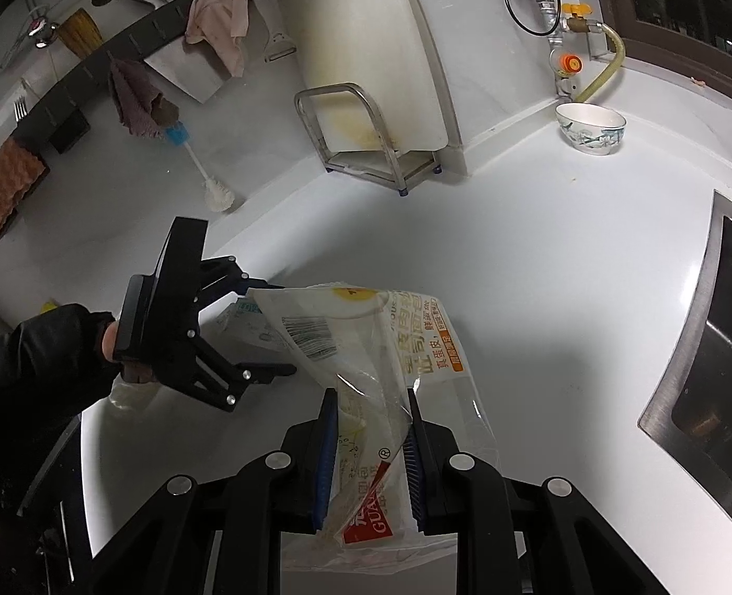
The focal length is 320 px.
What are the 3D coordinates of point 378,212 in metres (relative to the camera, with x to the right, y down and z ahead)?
(0.017, -0.114, 0.418)

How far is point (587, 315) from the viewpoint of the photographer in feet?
0.717

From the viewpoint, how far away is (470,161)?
401 mm

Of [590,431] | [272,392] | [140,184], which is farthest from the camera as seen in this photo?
[140,184]

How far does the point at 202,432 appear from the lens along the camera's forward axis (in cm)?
27.3

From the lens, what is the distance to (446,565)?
0.140m

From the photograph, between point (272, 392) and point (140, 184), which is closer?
point (272, 392)

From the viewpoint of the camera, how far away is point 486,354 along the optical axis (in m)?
0.233

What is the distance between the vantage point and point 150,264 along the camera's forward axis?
18.49 inches

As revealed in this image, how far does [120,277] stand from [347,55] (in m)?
0.498

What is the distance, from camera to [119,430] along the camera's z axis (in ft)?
1.045

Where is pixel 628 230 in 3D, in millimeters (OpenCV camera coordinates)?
(282, -81, 256)

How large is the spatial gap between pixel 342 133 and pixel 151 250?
37.1 cm

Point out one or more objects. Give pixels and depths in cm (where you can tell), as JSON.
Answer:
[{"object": "yellow hose", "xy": [603, 75]}, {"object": "clear bag", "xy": [366, 367]}, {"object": "dark sleeve", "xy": [26, 367]}, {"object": "white board", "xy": [366, 48]}, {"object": "bowl", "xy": [590, 126], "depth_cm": 31.9}, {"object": "metal rack", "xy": [362, 131], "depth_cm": 40.1}]

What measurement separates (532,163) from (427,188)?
16.2 cm

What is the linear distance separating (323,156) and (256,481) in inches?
22.62

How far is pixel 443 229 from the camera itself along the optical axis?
0.349m

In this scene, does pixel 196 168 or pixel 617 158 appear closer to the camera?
pixel 617 158
